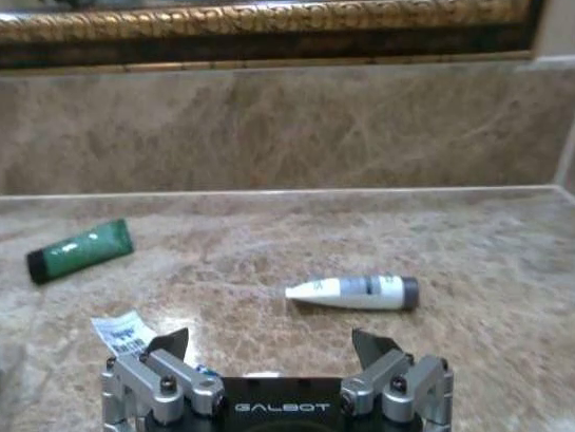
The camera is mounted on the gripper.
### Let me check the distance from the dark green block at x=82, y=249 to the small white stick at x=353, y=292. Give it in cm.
27.4

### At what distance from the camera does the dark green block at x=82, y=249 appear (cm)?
35.9

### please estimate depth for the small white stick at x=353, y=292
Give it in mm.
300

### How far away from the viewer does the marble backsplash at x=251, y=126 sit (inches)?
17.3

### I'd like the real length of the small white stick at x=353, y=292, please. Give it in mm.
115

